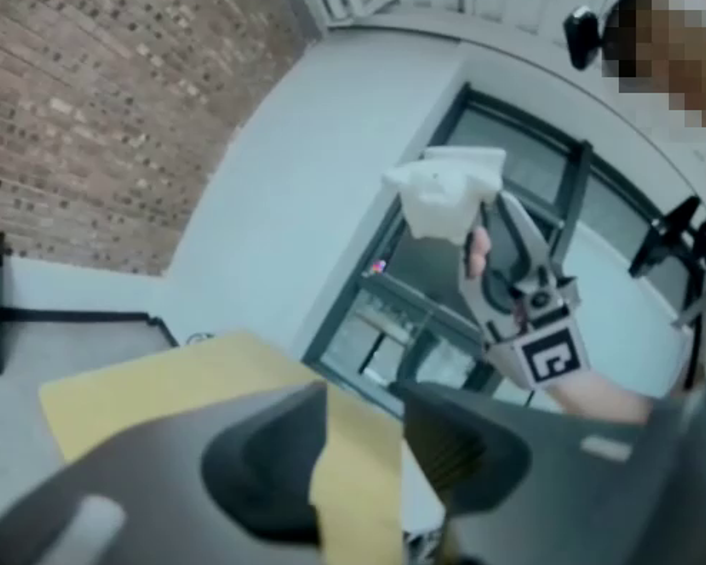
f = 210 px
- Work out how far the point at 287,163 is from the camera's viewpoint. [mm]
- 1095 mm
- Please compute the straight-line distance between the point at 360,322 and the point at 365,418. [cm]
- 126.6 cm
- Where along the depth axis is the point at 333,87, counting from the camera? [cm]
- 106.6 cm
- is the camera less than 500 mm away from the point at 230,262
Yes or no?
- no
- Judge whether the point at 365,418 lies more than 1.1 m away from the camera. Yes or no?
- no
